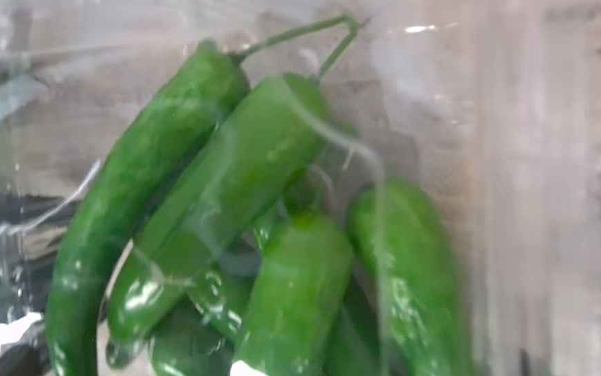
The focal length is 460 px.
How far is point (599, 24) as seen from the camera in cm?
10.1

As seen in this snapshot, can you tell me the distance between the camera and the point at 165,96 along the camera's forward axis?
4.30 inches

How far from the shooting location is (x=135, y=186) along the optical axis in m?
0.11

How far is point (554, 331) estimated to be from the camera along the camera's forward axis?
12.5 cm

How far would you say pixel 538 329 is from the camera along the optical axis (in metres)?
0.12

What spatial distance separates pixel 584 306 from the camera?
4.73 inches

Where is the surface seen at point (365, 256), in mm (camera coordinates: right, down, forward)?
(14, 13, 109)

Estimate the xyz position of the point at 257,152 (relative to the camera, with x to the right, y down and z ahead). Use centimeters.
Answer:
(-1.0, -0.8, 10.4)

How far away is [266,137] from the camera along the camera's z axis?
0.339ft

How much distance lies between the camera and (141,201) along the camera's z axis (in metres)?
0.11

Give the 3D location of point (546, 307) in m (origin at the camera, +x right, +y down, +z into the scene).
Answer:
(0.059, 0.026, 0.124)

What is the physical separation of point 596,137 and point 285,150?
69mm

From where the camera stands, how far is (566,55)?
105 mm
